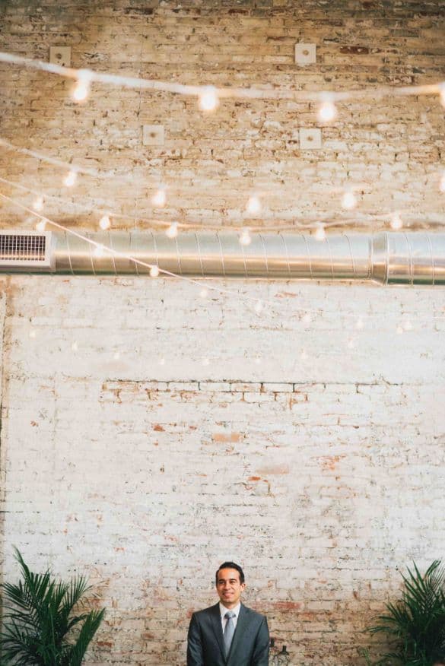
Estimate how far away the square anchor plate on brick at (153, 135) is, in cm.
569.1
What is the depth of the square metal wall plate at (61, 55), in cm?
577.0
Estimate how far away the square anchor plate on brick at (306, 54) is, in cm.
574.6
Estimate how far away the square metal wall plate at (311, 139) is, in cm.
569.1
